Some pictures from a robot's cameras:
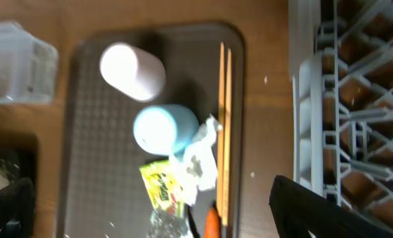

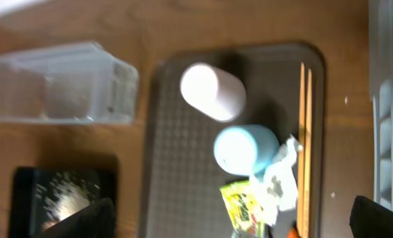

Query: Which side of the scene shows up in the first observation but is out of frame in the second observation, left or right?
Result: right
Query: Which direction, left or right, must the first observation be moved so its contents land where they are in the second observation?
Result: right
